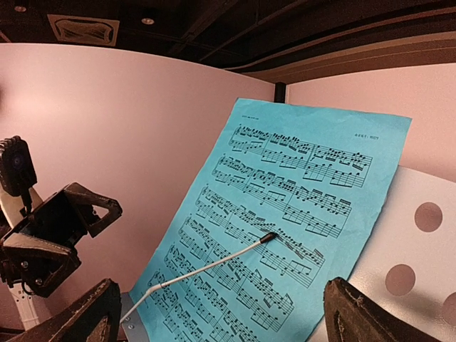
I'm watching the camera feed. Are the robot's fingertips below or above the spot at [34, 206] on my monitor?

below

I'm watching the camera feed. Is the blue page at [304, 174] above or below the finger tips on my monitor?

above

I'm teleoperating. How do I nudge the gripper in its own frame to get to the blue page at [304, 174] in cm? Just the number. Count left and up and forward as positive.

(-6.9, +0.0, +11.6)

